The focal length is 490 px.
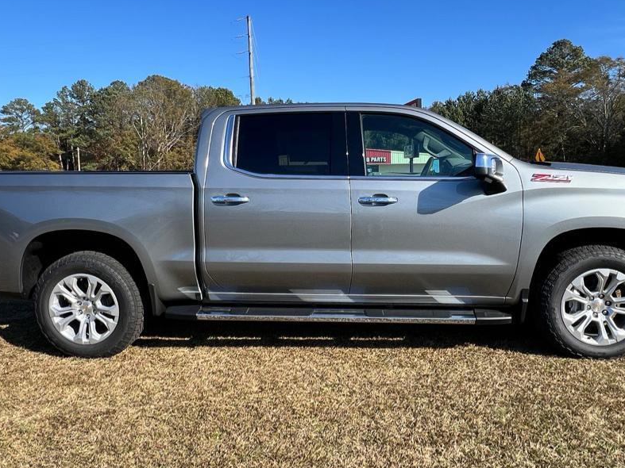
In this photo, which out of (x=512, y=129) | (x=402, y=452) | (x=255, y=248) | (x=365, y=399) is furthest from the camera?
(x=512, y=129)

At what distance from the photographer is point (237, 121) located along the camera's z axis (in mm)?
3822

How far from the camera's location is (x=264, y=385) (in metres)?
3.32

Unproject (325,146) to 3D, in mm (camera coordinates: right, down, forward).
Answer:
(98, -665, 3697)

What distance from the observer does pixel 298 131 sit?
375cm

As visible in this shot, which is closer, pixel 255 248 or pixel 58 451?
pixel 58 451

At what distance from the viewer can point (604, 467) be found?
7.75 feet

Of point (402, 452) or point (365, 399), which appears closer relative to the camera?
point (402, 452)

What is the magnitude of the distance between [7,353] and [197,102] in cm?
4869

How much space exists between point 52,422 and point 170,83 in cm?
4964

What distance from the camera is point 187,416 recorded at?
299cm

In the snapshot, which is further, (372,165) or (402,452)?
(372,165)

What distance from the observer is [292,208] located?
11.6 feet

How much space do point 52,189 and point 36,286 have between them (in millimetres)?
758

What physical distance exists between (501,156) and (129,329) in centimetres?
305

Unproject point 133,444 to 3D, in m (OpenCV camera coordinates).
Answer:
(-0.95, 1.12, 2.71)

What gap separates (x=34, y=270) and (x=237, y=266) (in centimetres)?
166

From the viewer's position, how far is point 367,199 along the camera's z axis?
11.4 ft

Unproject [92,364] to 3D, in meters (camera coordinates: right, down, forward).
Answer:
(-1.62, 0.96, 3.77)

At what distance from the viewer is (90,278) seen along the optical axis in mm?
3819

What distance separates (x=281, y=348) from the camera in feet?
12.9

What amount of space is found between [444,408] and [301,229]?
1.51 m

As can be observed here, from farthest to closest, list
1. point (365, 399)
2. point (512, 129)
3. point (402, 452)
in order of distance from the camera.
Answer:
point (512, 129) > point (365, 399) > point (402, 452)
